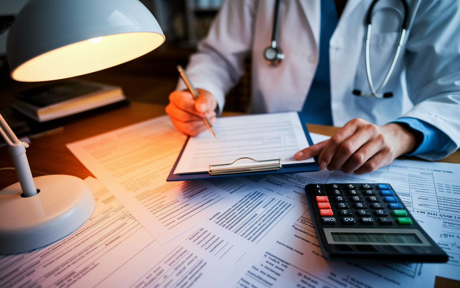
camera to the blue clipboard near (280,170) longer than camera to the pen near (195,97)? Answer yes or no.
No

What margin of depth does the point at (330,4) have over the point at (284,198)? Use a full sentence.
The difference in camera distance, the point at (330,4) minus the point at (284,198), is 277 millimetres.

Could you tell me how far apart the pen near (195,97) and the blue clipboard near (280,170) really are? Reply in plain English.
Straight-line distance, the pen near (195,97) to the blue clipboard near (280,170): 244 millimetres.

